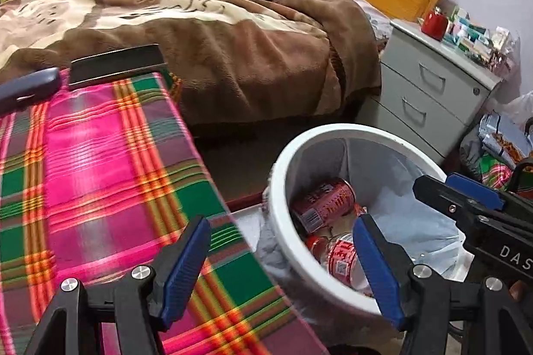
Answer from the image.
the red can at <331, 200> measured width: 5 centimeters
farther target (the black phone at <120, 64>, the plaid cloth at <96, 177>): the black phone
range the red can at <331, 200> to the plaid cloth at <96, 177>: 27 centimeters
